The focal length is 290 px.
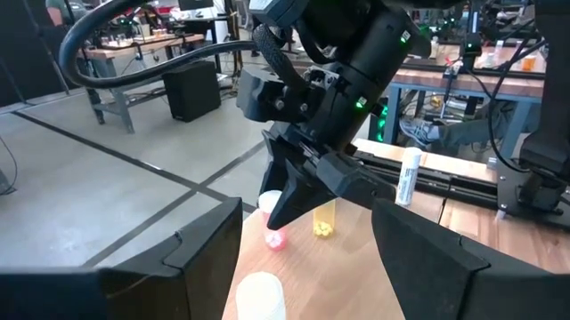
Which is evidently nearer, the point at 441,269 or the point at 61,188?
the point at 441,269

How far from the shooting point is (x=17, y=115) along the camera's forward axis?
3.770 metres

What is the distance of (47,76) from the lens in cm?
396.7

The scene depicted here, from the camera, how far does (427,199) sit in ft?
1.208

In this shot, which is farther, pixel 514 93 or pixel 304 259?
pixel 514 93

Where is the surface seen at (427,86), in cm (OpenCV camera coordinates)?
(77.2, -42.0, 158.2)

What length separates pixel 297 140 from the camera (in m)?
0.278

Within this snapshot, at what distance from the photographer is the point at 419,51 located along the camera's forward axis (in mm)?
245

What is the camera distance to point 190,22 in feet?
13.249

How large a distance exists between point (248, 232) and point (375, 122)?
2031 mm

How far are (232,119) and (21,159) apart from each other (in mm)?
2042

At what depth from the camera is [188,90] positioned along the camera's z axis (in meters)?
3.328

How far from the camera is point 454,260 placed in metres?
0.064

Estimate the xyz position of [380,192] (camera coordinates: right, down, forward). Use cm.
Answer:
(7.4, 2.4, 22.7)

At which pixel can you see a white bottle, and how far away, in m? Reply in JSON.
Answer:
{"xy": [258, 298], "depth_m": 0.188}

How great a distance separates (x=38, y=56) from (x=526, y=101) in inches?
205.80

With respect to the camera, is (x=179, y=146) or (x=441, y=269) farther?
(x=179, y=146)

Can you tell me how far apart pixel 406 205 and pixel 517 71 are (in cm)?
151.9
